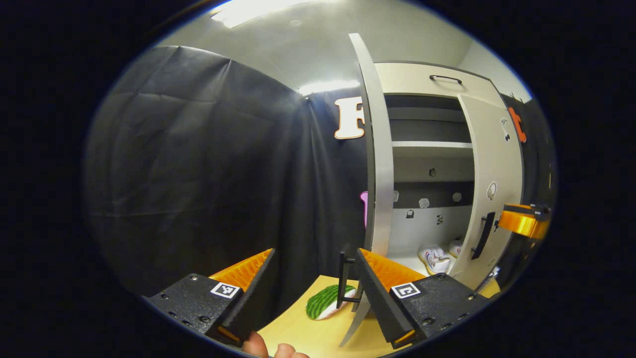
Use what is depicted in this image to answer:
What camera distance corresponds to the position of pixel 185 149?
0.308 metres

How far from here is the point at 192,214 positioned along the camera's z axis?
32.8 centimetres

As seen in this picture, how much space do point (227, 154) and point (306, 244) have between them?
0.688m

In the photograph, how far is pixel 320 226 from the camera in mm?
921

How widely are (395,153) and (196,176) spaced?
1.983 ft

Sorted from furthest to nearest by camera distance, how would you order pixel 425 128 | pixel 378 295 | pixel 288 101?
pixel 288 101, pixel 425 128, pixel 378 295

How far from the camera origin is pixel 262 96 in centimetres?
54.1

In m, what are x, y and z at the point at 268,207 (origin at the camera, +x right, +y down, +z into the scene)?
(-0.199, 0.119, 0.605)

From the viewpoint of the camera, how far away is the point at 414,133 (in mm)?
547

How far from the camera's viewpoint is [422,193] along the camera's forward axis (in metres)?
0.552

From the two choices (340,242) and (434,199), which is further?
(340,242)

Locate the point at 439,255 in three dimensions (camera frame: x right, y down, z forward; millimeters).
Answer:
(434, 304, 381)

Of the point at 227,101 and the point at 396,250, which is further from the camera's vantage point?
the point at 396,250

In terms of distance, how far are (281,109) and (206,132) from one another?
16.00 inches

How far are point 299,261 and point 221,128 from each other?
808mm

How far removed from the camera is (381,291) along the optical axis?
0.063 m

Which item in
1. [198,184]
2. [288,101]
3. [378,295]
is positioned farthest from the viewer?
[288,101]

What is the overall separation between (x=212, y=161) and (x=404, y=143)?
0.531 meters

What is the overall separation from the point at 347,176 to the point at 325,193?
6.58 inches

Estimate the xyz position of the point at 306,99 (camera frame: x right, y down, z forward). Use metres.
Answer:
(-0.072, -0.575, 0.867)

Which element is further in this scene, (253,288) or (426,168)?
(426,168)

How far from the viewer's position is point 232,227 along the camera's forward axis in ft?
1.484

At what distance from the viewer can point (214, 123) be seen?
0.380 metres
